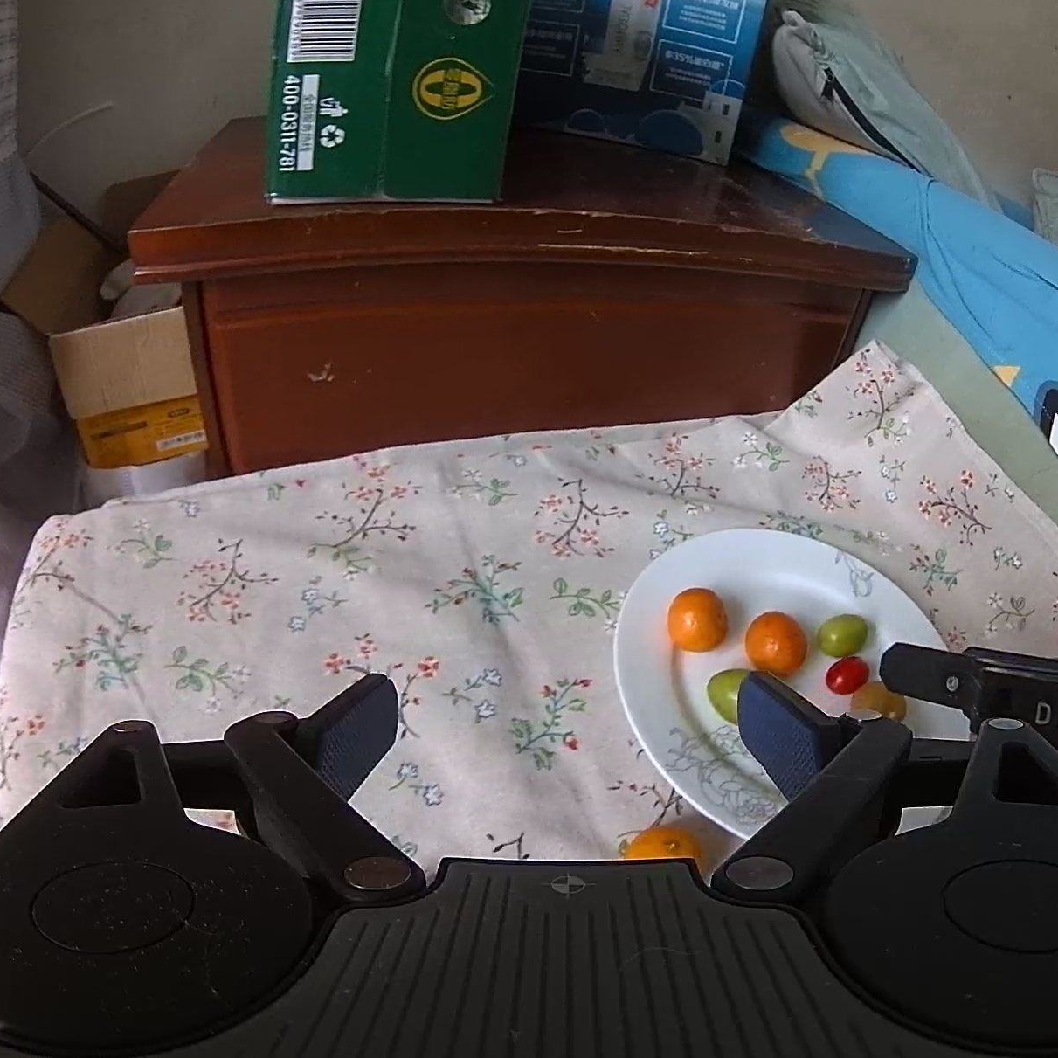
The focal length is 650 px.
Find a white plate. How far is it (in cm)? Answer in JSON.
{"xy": [760, 570], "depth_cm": 37.1}
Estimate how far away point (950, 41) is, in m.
0.639
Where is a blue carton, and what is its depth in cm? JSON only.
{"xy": [644, 26], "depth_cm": 42.8}
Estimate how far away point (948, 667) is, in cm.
19.2
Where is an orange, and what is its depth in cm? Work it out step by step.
Position in the image: (697, 622)
Edge pixels: (697, 588), (697, 652)
Size in the image = 652 - 588 = 64 px
Real size: about 3.2 cm
Depth = focal length * real size / size in the image = 650 * 3.2 / 64 = 32.5 cm
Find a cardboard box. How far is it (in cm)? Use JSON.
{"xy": [401, 23], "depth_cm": 21.4}
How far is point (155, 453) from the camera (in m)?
0.462
